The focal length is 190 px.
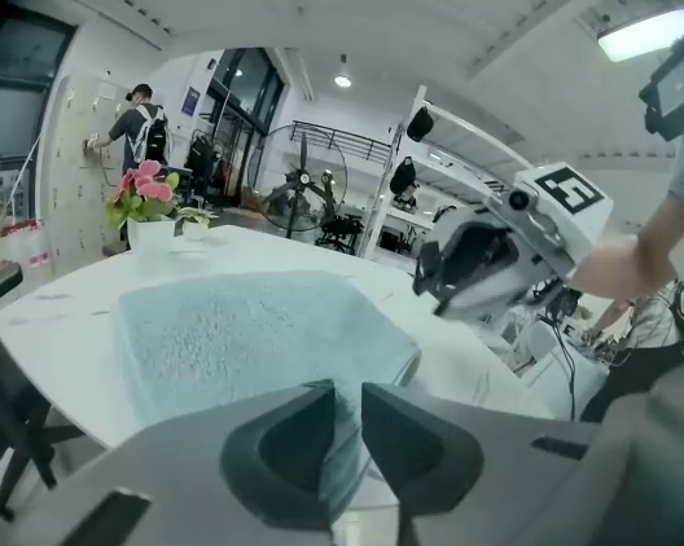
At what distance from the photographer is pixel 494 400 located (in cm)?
17.0

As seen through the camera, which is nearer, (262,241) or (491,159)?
(262,241)

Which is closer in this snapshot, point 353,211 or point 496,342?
point 496,342

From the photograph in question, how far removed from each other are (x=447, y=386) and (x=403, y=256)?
6.069 ft

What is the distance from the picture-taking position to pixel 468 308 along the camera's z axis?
107mm

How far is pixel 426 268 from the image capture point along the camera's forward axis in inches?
5.08

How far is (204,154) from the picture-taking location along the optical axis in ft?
9.081

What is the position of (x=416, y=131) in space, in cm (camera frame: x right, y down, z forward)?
(50.4, -99.3, 115.9)

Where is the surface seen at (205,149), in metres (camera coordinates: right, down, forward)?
(-2.378, -2.211, 2.761)

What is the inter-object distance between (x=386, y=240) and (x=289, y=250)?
8.993 ft

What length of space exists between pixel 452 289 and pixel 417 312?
0.292 metres

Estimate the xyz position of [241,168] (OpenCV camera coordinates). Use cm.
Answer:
(-277.4, -293.7, 483.6)

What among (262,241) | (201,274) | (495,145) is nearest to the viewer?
(201,274)

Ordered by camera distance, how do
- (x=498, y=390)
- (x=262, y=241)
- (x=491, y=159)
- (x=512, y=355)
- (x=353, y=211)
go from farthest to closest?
(x=353, y=211), (x=512, y=355), (x=491, y=159), (x=262, y=241), (x=498, y=390)

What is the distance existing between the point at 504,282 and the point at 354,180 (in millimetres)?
7213

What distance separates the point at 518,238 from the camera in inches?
5.04

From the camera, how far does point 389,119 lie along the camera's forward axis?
5715 millimetres

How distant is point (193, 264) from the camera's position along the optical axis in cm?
29.5

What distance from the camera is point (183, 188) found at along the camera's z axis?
2.727 m

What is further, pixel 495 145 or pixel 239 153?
pixel 239 153

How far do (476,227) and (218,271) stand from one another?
362 mm

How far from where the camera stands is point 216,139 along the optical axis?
3.494 m

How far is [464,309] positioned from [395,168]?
139.2 cm
